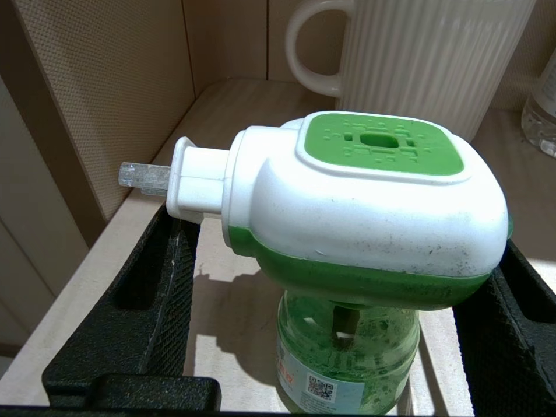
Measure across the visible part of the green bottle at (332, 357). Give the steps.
True size ~ 3.6 cm
Endpoints: (276, 349), (410, 369)
Size in the image = sqrt((410 - 276)**2 + (369 - 349)**2) = 135 px
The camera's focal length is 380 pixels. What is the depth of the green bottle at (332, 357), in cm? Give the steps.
Distance from the camera = focal length * true size / size in the image = 380 * 3.6 / 135 = 10.1 cm
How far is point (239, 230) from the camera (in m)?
0.074
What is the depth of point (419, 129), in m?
0.082
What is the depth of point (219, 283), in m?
0.164
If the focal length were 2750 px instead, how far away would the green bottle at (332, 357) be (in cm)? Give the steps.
Distance from the camera = focal length * true size / size in the image = 2750 * 3.6 / 135 = 73.3 cm
